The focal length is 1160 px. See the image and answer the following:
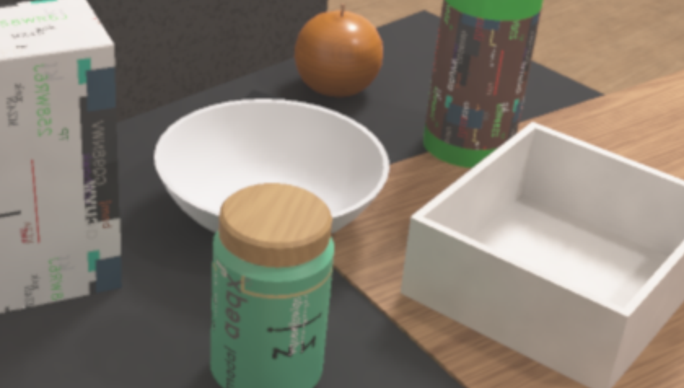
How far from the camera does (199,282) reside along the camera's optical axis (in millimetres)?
685

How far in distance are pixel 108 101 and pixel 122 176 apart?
0.573 ft

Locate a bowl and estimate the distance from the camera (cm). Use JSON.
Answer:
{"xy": [271, 154], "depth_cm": 78.0}

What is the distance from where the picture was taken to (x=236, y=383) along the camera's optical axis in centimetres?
59.5

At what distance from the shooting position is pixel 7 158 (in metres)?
0.595

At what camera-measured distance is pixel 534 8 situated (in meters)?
0.758

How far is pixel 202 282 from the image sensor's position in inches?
26.96

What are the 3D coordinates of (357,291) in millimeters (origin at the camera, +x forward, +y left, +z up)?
(691, -9, -57)

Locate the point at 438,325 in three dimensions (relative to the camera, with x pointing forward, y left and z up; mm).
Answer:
(667, -55, -75)

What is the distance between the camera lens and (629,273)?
2.361ft

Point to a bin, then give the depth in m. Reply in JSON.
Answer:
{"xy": [572, 238], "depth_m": 0.745}

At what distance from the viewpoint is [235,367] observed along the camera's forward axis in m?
0.589

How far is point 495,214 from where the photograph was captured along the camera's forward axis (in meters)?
0.757
